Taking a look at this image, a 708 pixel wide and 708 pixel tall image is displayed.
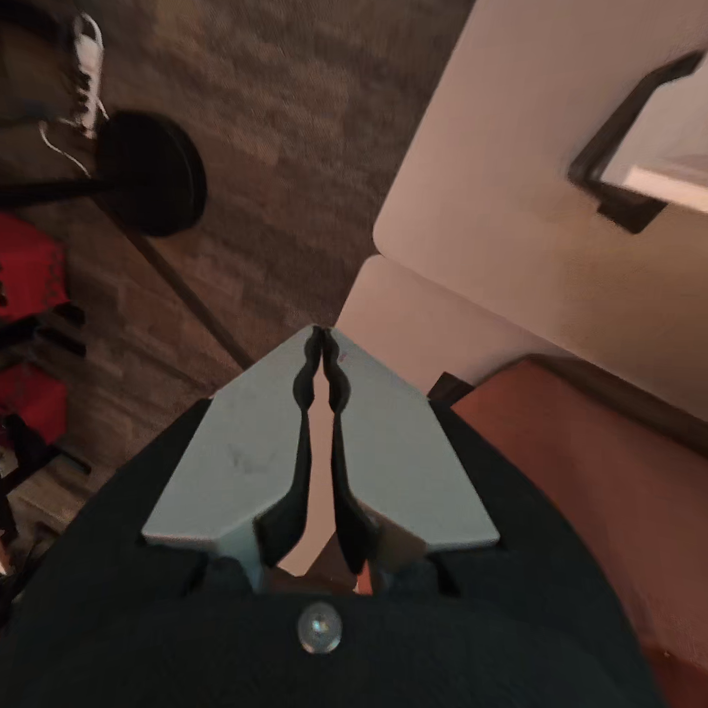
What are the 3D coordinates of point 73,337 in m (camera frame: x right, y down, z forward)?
(-1.376, -0.073, 1.715)

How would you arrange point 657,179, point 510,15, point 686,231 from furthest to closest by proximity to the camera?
point 686,231
point 510,15
point 657,179

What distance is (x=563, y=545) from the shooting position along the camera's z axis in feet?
0.22

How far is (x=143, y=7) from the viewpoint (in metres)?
1.01

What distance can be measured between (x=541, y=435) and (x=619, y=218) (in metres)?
0.18

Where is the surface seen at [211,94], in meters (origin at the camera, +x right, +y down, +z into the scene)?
(-0.418, -0.744, 1.076)

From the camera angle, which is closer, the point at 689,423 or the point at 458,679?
the point at 458,679

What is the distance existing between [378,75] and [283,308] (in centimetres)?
72.4

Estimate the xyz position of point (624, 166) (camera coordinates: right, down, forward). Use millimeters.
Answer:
(144, -100, 220)

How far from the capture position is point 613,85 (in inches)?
11.02

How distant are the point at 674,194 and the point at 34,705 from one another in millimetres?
286

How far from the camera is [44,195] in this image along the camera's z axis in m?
0.86

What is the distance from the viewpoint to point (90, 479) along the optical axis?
2354 mm

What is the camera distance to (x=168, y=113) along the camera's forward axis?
44.40 inches

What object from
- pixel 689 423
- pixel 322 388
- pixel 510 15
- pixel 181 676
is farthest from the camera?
pixel 322 388

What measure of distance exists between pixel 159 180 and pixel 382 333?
3.593 ft

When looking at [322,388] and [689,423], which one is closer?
[689,423]

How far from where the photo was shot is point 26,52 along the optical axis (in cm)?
114.1

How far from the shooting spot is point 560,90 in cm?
28.7

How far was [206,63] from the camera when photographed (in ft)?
3.42

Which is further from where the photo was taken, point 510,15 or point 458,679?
point 510,15

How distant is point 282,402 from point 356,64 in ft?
3.75

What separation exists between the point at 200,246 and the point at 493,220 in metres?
1.22
